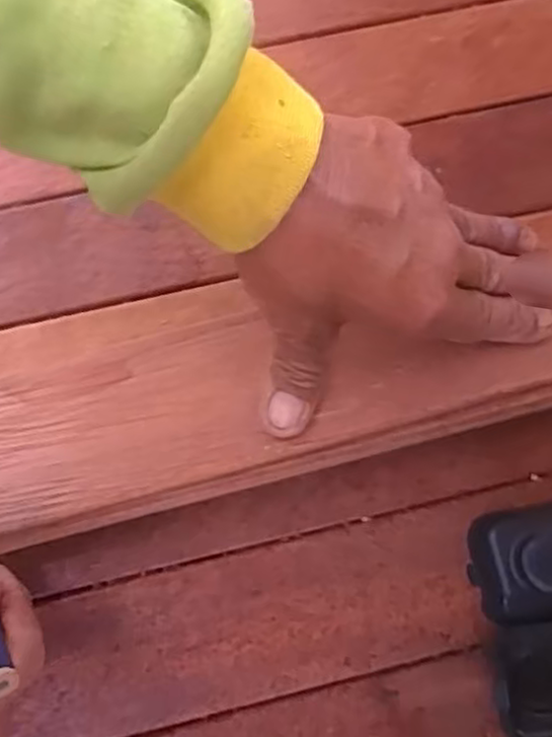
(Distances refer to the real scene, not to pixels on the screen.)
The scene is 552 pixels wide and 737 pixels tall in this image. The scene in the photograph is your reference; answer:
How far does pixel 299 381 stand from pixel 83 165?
0.121 m

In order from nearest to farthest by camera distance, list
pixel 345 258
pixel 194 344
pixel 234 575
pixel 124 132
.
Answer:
pixel 124 132 → pixel 345 258 → pixel 194 344 → pixel 234 575

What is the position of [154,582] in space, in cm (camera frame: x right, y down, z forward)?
(-5.7, 9.9, 33.1)

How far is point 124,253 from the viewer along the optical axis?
0.375 metres

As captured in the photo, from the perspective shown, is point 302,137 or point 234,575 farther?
point 234,575

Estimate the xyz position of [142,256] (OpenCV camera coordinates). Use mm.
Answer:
(-71, -58, 375)

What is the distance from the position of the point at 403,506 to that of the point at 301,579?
6.0cm

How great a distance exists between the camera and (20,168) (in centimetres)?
38.1

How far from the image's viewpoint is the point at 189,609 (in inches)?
12.98

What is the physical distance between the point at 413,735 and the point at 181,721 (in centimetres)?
10.2

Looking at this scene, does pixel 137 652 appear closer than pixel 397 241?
No

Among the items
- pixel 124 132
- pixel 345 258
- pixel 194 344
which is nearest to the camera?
pixel 124 132

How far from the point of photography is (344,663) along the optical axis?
329 mm

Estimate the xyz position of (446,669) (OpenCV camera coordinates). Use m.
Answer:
(0.076, 0.136, 0.331)

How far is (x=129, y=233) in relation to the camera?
0.378 meters

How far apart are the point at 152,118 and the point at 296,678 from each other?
0.817 feet

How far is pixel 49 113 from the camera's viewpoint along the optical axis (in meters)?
0.195

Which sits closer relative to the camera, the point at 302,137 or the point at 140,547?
the point at 302,137

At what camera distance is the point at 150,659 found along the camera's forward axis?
0.322 metres

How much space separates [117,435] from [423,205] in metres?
0.147

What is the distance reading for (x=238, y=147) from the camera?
0.656 ft

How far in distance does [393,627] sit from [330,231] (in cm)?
19.8

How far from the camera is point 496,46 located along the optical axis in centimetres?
43.0
